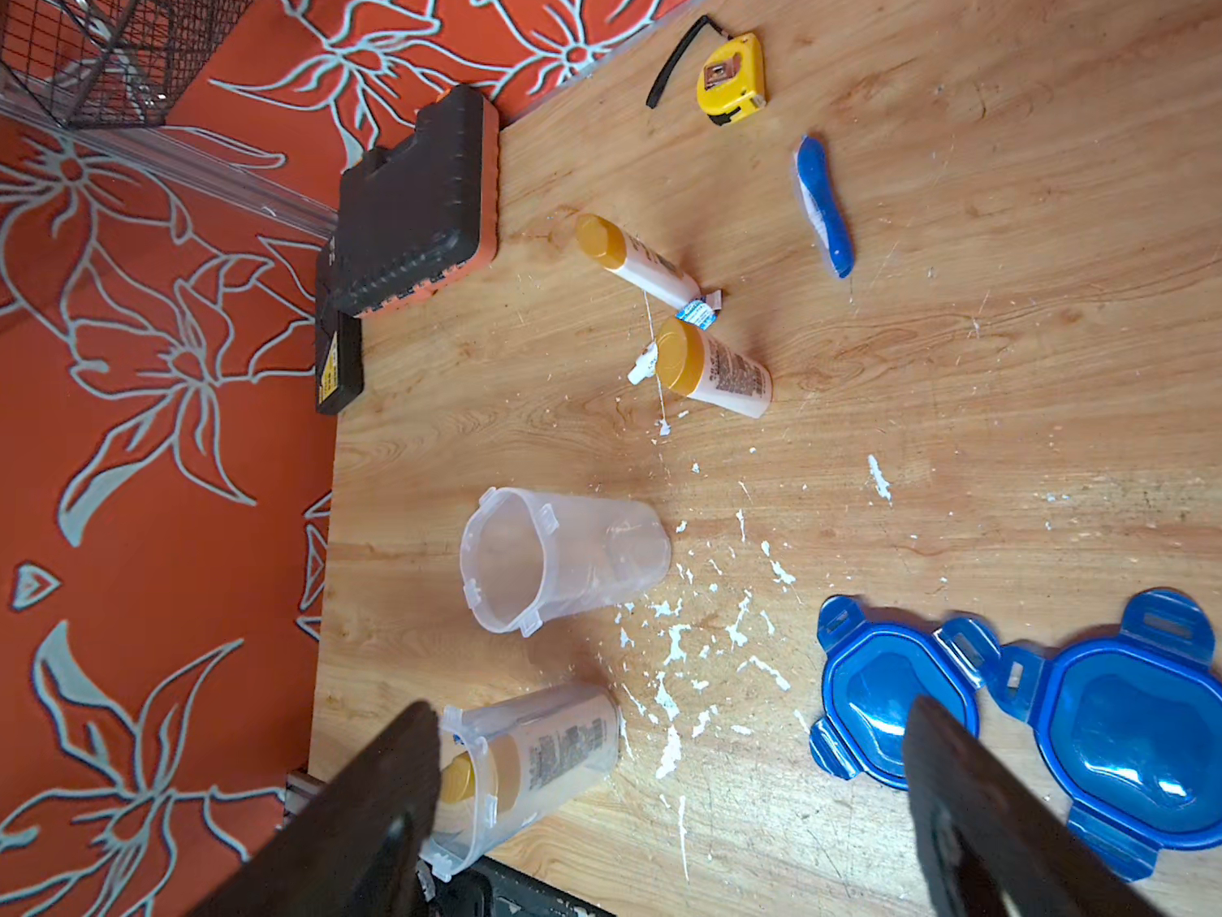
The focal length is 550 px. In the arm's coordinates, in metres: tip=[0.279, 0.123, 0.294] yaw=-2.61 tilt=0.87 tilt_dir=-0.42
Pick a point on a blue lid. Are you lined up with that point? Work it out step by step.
Blue lid: at (887, 664)
Going straight down, the gripper lands at: (945, 599)
Gap right in the image ≈ -0.032 m
Gap up in the image ≈ -0.036 m
Image right, in the arm's axes = (cos(yaw), sin(yaw)) = (cos(-2.61), sin(-2.61)) = (-0.862, -0.507)
Image up, in the arm's axes = (-sin(yaw), cos(yaw)) = (0.507, -0.862)
Move = gap right × image right + gap up × image up = -0.032 × (-0.862, -0.507) + (-0.036) × (0.507, -0.862) = (0.009, 0.047) m
Goal = tip + move = (0.279, 0.123) + (0.009, 0.047) = (0.288, 0.170) m
Distance to move = √(0.009² + 0.047²) = 0.048 m
Lined up (within 0.02 m)? 0.048 ≥ 0.02, so no
